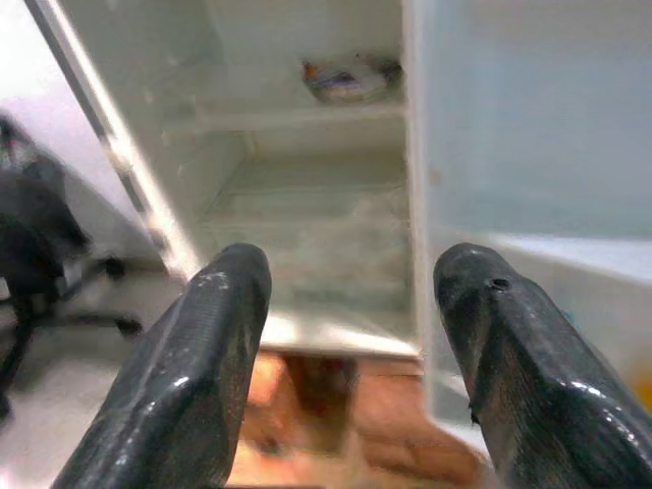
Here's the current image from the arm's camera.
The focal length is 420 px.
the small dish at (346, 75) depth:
0.568m
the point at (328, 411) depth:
0.892m
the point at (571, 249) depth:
0.327m
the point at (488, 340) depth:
0.076m
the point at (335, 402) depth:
0.902m
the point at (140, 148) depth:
0.585m
